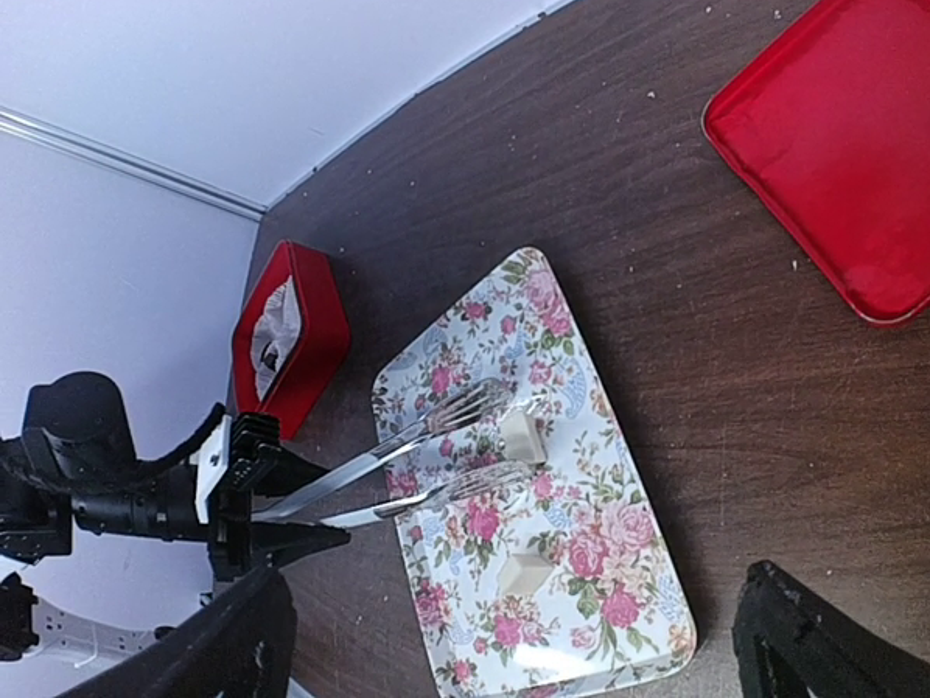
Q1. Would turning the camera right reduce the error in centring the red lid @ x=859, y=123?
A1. yes

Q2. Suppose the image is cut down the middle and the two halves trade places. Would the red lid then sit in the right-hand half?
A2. no

